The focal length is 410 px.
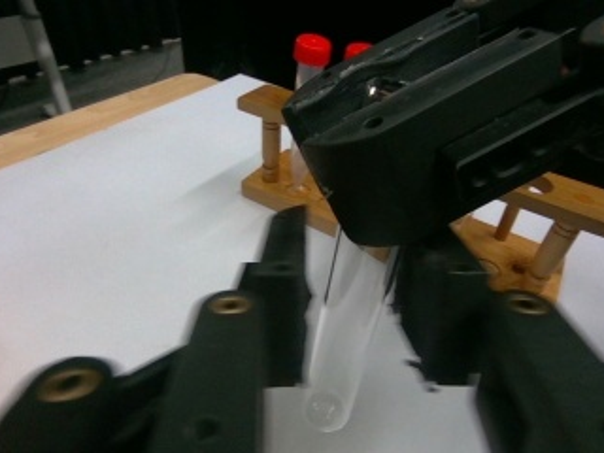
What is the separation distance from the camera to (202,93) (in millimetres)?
491

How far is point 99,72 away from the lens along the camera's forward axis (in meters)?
2.059

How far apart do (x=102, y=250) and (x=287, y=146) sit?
0.644 feet

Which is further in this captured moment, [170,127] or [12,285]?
[170,127]

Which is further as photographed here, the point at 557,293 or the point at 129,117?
the point at 129,117

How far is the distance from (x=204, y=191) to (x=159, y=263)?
0.085 meters

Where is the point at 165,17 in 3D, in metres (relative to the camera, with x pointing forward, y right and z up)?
(2.285, -0.756, 1.155)

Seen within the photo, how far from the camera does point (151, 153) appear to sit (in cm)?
38.5

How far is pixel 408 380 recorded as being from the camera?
22.3 centimetres

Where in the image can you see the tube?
(342, 331)

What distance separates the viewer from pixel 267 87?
0.996 feet

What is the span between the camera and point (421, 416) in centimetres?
20.8

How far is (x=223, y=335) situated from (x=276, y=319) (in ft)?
0.060

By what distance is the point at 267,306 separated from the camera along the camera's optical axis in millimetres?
82

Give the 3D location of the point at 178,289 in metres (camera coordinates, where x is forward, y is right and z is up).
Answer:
(0.264, -0.079, -0.040)

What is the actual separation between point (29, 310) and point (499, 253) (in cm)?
30.4

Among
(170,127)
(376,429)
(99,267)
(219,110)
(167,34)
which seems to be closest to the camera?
(376,429)

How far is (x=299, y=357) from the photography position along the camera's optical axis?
86 millimetres
